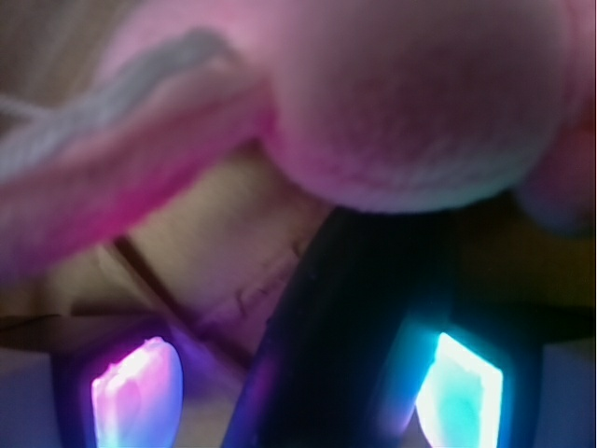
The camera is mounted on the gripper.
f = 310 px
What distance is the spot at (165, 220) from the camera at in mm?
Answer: 72 millimetres
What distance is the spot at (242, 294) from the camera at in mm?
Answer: 72 millimetres
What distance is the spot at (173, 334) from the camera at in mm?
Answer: 75 millimetres
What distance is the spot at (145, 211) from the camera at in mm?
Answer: 71 millimetres
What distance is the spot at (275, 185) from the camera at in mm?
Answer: 69 millimetres
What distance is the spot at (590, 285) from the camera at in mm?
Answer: 65 millimetres
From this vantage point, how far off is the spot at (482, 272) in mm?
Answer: 67 millimetres
